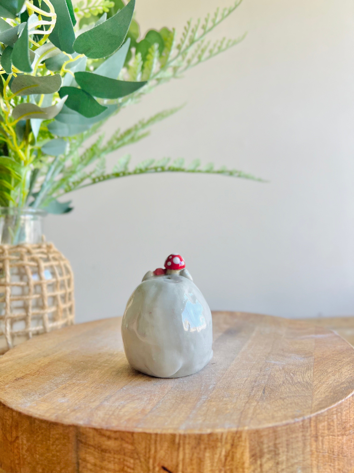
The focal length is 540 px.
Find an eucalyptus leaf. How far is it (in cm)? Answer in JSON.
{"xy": [106, 85], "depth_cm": 36.2}
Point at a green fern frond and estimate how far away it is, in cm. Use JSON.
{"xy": [163, 168], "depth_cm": 46.8}
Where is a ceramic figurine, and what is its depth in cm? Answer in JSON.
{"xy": [168, 323], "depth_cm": 34.3}
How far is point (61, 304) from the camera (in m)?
0.47
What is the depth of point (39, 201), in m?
0.48
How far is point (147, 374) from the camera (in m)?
0.35
